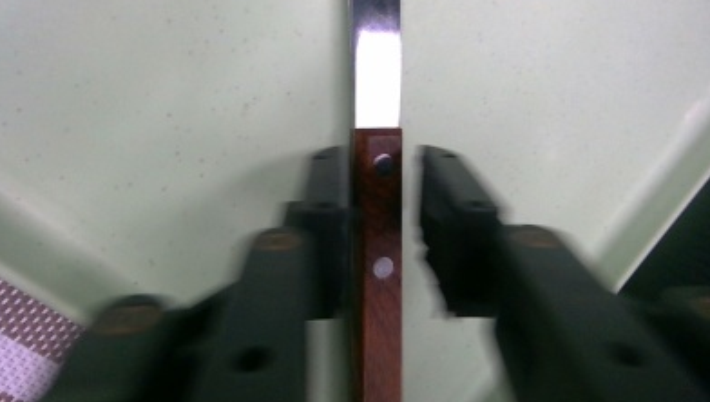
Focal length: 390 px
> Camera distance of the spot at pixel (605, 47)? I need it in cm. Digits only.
13.2
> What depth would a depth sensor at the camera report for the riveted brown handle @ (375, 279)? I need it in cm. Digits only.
10.0
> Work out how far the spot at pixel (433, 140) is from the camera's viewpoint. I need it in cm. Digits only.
11.5
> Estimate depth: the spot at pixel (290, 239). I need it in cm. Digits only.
7.2
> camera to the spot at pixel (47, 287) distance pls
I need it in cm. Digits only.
8.1
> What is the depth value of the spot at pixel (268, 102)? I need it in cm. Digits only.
9.8
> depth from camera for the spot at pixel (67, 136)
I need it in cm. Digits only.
8.5
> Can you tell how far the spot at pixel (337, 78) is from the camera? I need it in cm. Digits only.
10.0
